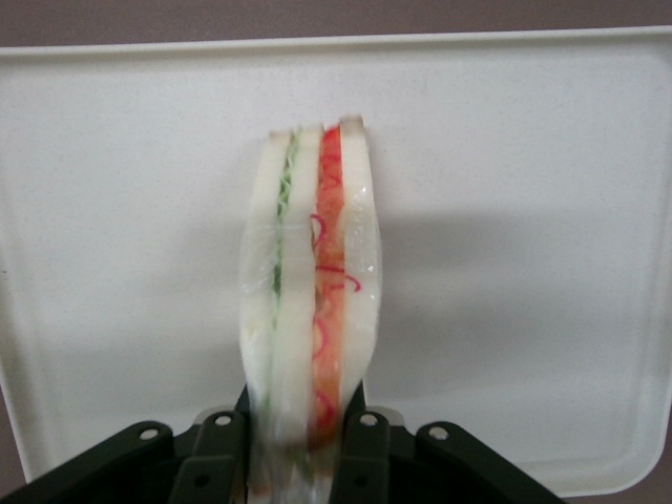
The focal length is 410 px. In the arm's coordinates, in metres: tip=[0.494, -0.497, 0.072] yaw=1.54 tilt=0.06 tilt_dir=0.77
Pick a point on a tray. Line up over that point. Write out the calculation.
Tray: pixel (525, 210)
Where the gripper would land: (308, 387)
Offset right in the image ≈ 0.118 m
Offset up in the image ≈ 0.064 m
Image right, in the arm's axes = (cos(yaw), sin(yaw)) = (cos(1.54), sin(1.54)) = (0.031, 1.000)
Image up, in the arm's axes = (-sin(yaw), cos(yaw)) = (-1.000, 0.031)
Move = offset right × image right + offset up × image up = 0.118 × (0.031, 1.000) + 0.064 × (-1.000, 0.031) = (-0.060, 0.120) m
Target = tip + move = (0.494, -0.497) + (-0.060, 0.120) = (0.434, -0.377) m
Length of the move = √((-0.060)² + 0.120²) = 0.134 m
Lined up to begin with (within 0.02 m)? 0.134 ≥ 0.02, so no
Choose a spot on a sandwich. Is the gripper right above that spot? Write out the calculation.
Sandwich: pixel (310, 282)
Where the gripper would land: (308, 387)
Offset right in the image ≈ 0.002 m
Offset up in the image ≈ 0.050 m
Image right, in the arm's axes = (cos(yaw), sin(yaw)) = (cos(1.54), sin(1.54)) = (0.031, 1.000)
Image up, in the arm's axes = (-sin(yaw), cos(yaw)) = (-1.000, 0.031)
Move = offset right × image right + offset up × image up = 0.002 × (0.031, 1.000) + 0.050 × (-1.000, 0.031) = (-0.050, 0.004) m
Target = tip + move = (0.494, -0.497) + (-0.050, 0.004) = (0.444, -0.493) m
Length of the move = √((-0.050)² + 0.004²) = 0.050 m
Lined up (within 0.02 m)? 0.050 ≥ 0.02, so no
